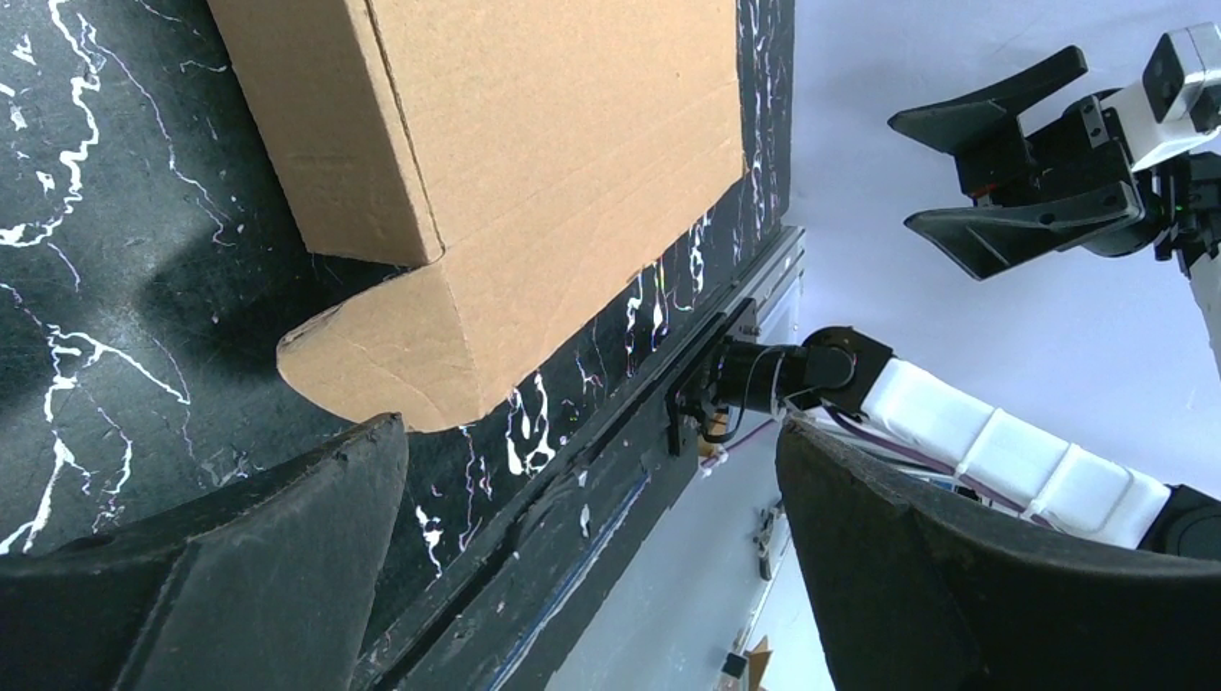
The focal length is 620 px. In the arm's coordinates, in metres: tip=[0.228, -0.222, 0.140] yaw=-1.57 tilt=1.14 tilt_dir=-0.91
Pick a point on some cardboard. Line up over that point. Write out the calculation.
Cardboard: at (501, 137)
Going straight down, the gripper lands at: (379, 376)
Offset right in the picture ≈ 0.047 m
Offset up in the picture ≈ 0.069 m
Picture right, in the arm's axes = (cos(yaw), sin(yaw)) = (cos(-1.57), sin(-1.57)) = (0.001, -1.000)
Picture up, in the arm's axes = (-sin(yaw), cos(yaw)) = (1.000, 0.001)
Move = offset right × picture right + offset up × picture up = 0.047 × (0.001, -1.000) + 0.069 × (1.000, 0.001) = (0.069, -0.047) m
New position = tip + move = (0.228, -0.222) + (0.069, -0.047) = (0.297, -0.269) m
Distance to move = √(0.069² + (-0.047)²) = 0.083 m
Already lined up (within 0.02 m)? 0.083 ≥ 0.02, so no
